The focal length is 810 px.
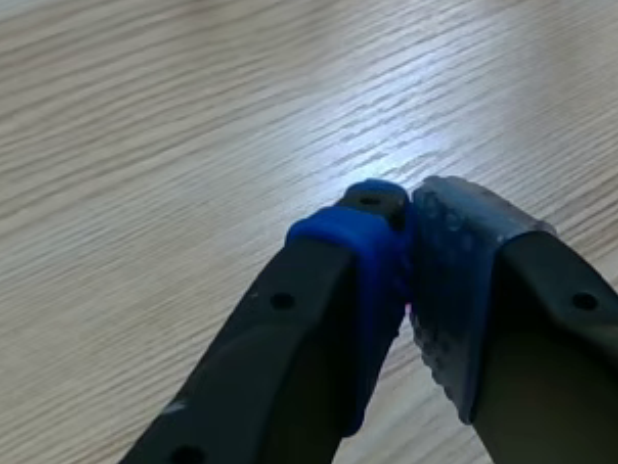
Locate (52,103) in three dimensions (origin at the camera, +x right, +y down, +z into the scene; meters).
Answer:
(-0.079, -0.040, 0.250)

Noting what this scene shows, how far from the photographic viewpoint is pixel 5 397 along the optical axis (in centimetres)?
20.8

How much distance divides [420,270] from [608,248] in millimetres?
131

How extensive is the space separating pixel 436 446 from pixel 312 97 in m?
0.111

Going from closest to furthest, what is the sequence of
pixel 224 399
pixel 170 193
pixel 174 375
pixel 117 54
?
pixel 224 399 → pixel 174 375 → pixel 170 193 → pixel 117 54

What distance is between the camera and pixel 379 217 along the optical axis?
10.7 centimetres

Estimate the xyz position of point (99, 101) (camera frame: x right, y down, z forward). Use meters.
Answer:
(-0.065, -0.041, 0.250)

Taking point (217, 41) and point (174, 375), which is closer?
point (174, 375)

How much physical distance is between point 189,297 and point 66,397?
39 millimetres

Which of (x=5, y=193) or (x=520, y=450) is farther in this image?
(x=5, y=193)

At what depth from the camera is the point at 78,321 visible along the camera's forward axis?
21.7cm

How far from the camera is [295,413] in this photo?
7.9 centimetres

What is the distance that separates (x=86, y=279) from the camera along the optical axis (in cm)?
22.2

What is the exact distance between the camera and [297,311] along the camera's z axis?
88 mm

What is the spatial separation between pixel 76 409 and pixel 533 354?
14.7 cm

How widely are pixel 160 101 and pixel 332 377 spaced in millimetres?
173

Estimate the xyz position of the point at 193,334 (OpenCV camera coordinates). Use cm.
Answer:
(-3.0, 2.7, 21.5)

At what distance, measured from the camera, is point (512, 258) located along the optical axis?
0.303ft

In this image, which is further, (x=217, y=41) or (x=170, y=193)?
(x=217, y=41)

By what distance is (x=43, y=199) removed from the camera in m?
0.234

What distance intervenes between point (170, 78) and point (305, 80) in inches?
1.67

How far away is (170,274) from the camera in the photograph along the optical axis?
0.731 feet

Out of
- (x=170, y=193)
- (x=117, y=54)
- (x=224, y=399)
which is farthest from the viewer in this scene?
(x=117, y=54)
